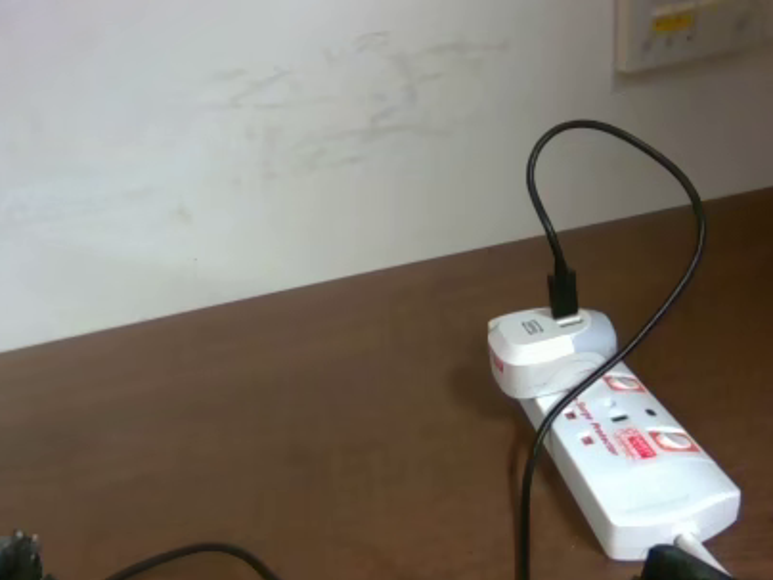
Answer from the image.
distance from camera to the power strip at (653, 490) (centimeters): 28.4
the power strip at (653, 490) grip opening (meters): 0.094
